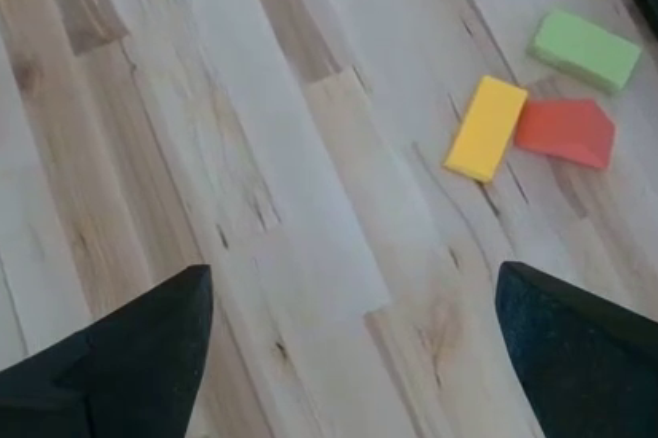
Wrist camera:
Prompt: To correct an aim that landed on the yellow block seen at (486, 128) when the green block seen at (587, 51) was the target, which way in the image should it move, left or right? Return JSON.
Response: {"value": "right"}

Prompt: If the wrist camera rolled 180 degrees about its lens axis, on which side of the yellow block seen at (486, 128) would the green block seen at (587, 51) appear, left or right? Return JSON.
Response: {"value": "left"}

